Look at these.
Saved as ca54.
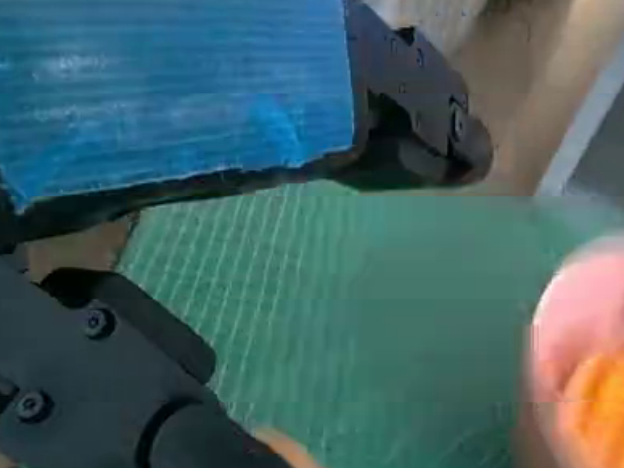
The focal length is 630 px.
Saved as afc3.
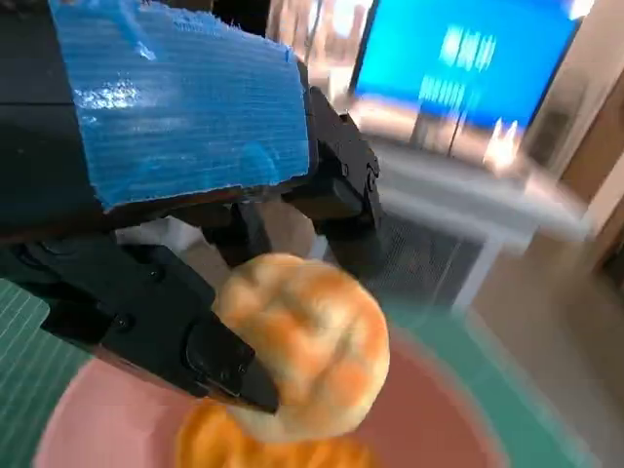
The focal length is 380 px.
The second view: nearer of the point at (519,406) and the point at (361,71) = The point at (519,406).
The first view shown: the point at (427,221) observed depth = 51 cm.
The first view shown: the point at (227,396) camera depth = 35 cm.
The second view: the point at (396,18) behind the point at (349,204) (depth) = 81 cm.
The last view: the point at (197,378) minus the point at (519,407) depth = -27 cm.
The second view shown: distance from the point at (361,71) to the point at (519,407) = 85 cm.
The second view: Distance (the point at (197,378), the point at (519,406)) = 37 cm.
